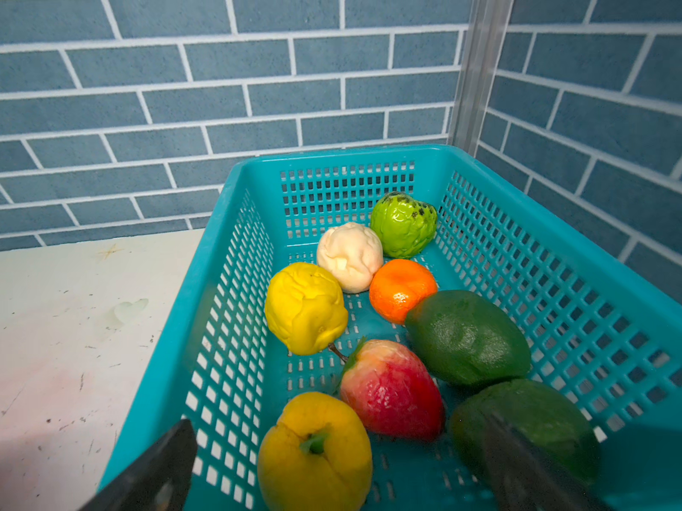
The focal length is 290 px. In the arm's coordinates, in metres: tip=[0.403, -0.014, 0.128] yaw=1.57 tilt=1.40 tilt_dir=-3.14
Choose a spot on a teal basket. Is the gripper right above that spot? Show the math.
Teal basket: pixel (642, 366)
Spot straight below the gripper: (336, 503)
Offset right in the picture ≈ 0.165 m
Offset up in the picture ≈ 0.047 m
Picture right, in the arm's axes = (cos(yaw), sin(yaw)) = (cos(1.57), sin(1.57)) = (0.001, 1.000)
Picture up, in the arm's axes = (-sin(yaw), cos(yaw)) = (-1.000, 0.001)
Move = offset right × picture right + offset up × picture up = 0.165 × (0.001, 1.000) + 0.047 × (-1.000, 0.001) = (-0.047, 0.165) m
New position = tip + move = (0.403, -0.014) + (-0.047, 0.165) = (0.356, 0.151) m
Length of the move = √((-0.047)² + 0.165²) = 0.172 m
Lined up (within 0.02 m)? 0.172 ≥ 0.02, so no
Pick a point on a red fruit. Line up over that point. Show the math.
Red fruit: pixel (389, 389)
Spot straight below the gripper: (336, 503)
Offset right in the picture ≈ 0.033 m
Offset up in the picture ≈ 0.057 m
Picture right, in the arm's axes = (cos(yaw), sin(yaw)) = (cos(1.57), sin(1.57)) = (0.001, 1.000)
Picture up, in the arm's axes = (-sin(yaw), cos(yaw)) = (-1.000, 0.001)
Move = offset right × picture right + offset up × picture up = 0.033 × (0.001, 1.000) + 0.057 × (-1.000, 0.001) = (-0.057, 0.033) m
New position = tip + move = (0.403, -0.014) + (-0.057, 0.033) = (0.346, 0.019) m
Length of the move = √((-0.057)² + 0.033²) = 0.066 m
Lined up to begin with (within 0.02 m)? 0.066 ≥ 0.02, so no
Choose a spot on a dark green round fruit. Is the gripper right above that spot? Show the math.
Dark green round fruit: pixel (468, 343)
Spot straight below the gripper: (336, 503)
Offset right in the picture ≈ 0.091 m
Offset up in the picture ≈ 0.083 m
Picture right, in the arm's axes = (cos(yaw), sin(yaw)) = (cos(1.57), sin(1.57)) = (0.001, 1.000)
Picture up, in the arm's axes = (-sin(yaw), cos(yaw)) = (-1.000, 0.001)
Move = offset right × picture right + offset up × picture up = 0.091 × (0.001, 1.000) + 0.083 × (-1.000, 0.001) = (-0.083, 0.091) m
New position = tip + move = (0.403, -0.014) + (-0.083, 0.091) = (0.320, 0.077) m
Length of the move = √((-0.083)² + 0.091²) = 0.123 m
Lined up (within 0.02 m)? 0.123 ≥ 0.02, so no
